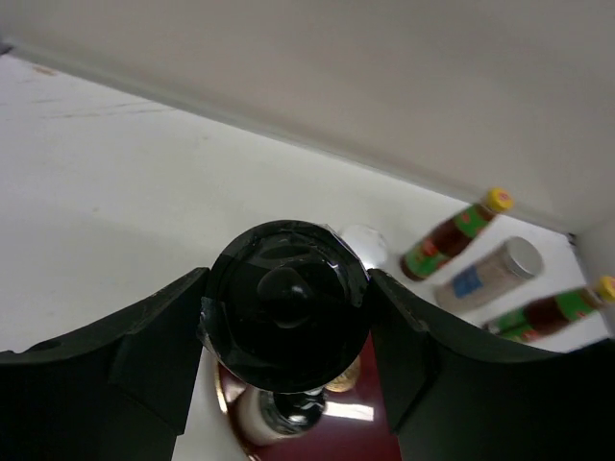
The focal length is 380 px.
(1) How broad is the glossy black lid located at x=284, y=324? (Unit: millimeters) A rough figure will do.
Solution: 56 mm
(2) farther from camera: the round red tray or the glossy black lid located at x=284, y=324?
Solution: The round red tray
(3) What's the spatial distance between the glossy black lid located at x=284, y=324 and the jar located at x=515, y=261? (Unit: millimeters) A rough figure will do.
Solution: 439 mm
